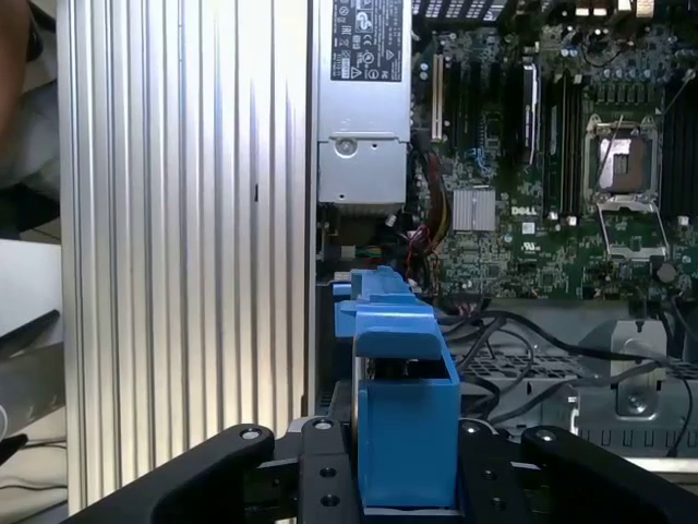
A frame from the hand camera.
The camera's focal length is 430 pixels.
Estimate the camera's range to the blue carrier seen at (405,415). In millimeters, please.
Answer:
95 mm.
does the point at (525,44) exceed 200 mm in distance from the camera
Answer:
Yes.
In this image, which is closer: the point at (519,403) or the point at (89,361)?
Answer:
The point at (519,403).
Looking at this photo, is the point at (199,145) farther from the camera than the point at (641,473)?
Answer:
Yes.
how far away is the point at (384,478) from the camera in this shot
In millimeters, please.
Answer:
95 mm.
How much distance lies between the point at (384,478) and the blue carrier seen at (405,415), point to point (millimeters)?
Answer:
15 mm.
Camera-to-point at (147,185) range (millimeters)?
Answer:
470 mm.
